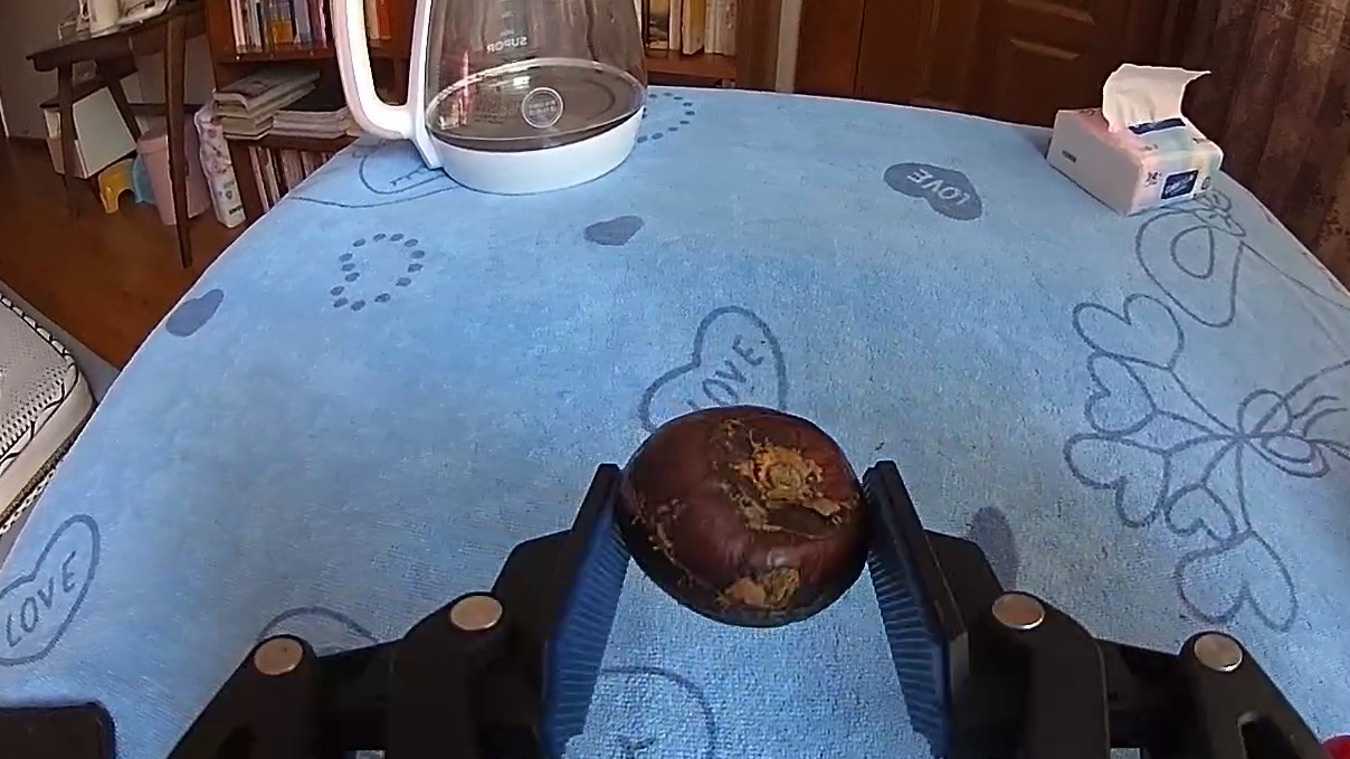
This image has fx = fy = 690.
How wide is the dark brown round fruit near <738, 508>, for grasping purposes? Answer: 3.9 centimetres.
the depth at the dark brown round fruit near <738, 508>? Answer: 9.9 centimetres.
